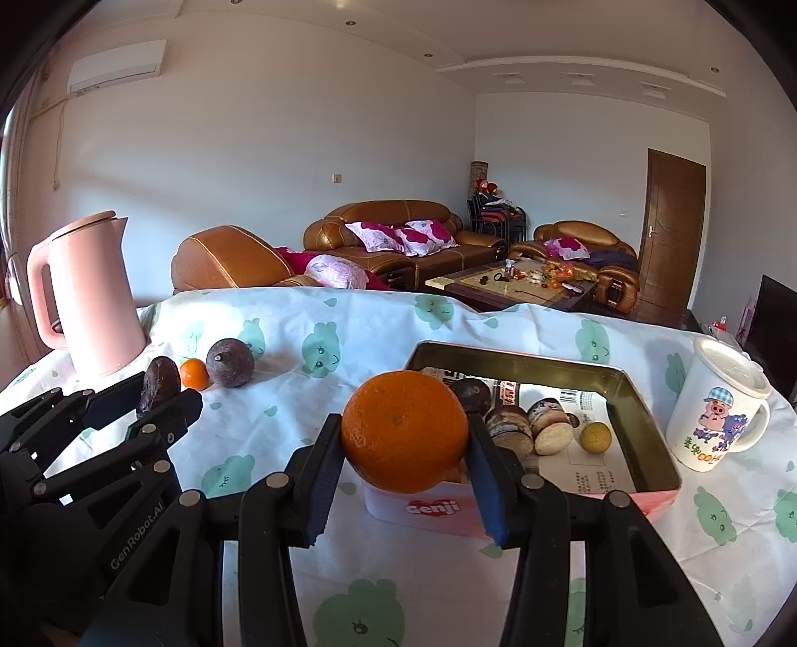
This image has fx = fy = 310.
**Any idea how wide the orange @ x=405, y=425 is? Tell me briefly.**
4.3 centimeters, roughly.

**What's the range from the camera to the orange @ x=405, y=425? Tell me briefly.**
9.6 centimeters or so.

